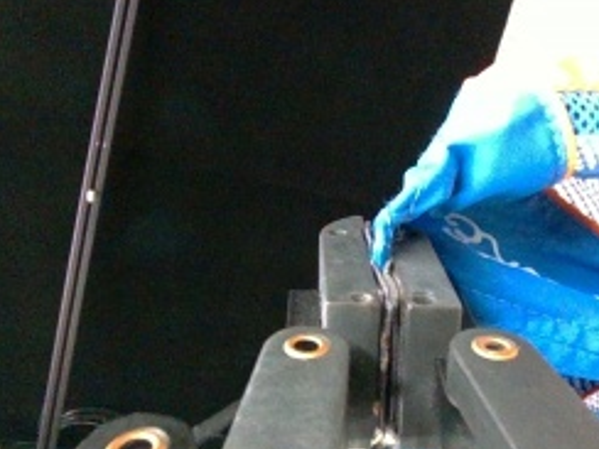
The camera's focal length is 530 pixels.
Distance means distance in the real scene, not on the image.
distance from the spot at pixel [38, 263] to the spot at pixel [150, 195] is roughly 27 cm
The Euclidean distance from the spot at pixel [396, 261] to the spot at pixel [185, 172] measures 113 cm.
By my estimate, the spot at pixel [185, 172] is 119 cm from the camera.
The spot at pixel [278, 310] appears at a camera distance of 137 cm.
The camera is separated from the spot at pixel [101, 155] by 108 cm.
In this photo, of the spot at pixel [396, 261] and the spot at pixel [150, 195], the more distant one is the spot at pixel [150, 195].
